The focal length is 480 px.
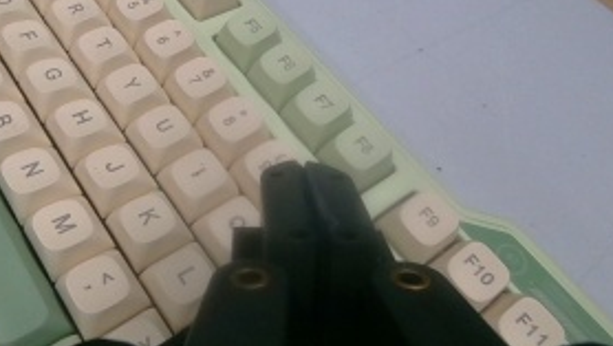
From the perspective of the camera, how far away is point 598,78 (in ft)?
0.90

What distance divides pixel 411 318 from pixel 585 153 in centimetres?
20.8

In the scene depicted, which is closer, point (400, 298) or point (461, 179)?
point (400, 298)

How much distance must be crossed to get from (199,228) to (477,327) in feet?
0.27

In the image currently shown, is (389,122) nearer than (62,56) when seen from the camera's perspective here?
No

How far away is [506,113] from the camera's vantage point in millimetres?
237

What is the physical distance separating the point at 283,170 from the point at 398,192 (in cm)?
5.8

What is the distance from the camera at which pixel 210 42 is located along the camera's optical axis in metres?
0.17

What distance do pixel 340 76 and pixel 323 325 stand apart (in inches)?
6.18

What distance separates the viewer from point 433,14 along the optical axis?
266mm

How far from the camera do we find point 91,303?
108 mm

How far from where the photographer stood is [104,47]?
15.0 centimetres

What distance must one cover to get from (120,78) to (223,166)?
43 mm

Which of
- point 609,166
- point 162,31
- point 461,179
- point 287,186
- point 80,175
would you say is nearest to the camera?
point 287,186

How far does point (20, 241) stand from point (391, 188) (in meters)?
0.11

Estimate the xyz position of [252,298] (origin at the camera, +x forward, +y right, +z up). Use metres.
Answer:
(0.068, -0.008, -0.018)

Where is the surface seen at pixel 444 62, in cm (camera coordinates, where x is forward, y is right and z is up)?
(24.6, 6.7, 5.4)

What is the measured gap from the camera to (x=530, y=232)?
0.20m

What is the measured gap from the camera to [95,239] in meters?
0.12

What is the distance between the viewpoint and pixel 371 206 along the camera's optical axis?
147mm

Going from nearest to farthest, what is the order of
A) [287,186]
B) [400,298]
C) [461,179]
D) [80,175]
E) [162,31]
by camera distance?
1. [400,298]
2. [287,186]
3. [80,175]
4. [162,31]
5. [461,179]

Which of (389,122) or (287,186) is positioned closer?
(287,186)

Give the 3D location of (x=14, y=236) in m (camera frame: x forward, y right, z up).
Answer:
(0.114, -0.074, -0.016)
